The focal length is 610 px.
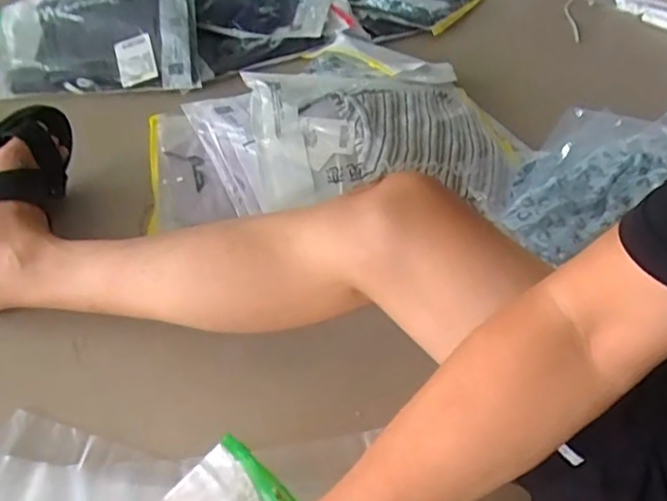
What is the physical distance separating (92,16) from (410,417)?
98.5 centimetres

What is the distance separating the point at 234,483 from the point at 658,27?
4.301 ft

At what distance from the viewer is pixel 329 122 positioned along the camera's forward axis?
87.1cm

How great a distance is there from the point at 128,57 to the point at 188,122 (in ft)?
0.771

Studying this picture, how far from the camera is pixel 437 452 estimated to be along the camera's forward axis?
0.398 meters

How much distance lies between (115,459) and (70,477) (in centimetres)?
4.2

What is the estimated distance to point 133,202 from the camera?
2.733 ft

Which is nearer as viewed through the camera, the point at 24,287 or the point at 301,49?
the point at 24,287

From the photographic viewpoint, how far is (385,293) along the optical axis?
539 millimetres

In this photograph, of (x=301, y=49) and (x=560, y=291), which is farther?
(x=301, y=49)

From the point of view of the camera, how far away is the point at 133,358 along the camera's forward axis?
664 mm

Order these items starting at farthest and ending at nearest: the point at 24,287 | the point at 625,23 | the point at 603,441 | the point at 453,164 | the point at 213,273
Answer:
the point at 625,23 → the point at 453,164 → the point at 24,287 → the point at 213,273 → the point at 603,441

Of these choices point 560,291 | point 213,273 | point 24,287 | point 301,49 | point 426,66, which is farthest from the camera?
point 301,49

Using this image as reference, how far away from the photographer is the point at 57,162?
0.798 metres

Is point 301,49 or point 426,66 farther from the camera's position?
point 301,49

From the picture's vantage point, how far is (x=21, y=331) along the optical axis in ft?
2.280

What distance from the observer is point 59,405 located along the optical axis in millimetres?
657

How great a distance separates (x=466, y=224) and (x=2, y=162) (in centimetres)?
56.2

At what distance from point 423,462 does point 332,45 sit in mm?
920

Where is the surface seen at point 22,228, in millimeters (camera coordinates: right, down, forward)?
(-352, -25, 693)

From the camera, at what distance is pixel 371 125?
86.4 cm

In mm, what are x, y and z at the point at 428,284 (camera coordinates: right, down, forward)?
(79, 29, 509)

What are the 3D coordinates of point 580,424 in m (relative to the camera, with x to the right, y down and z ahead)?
(0.163, 0.115, 0.403)
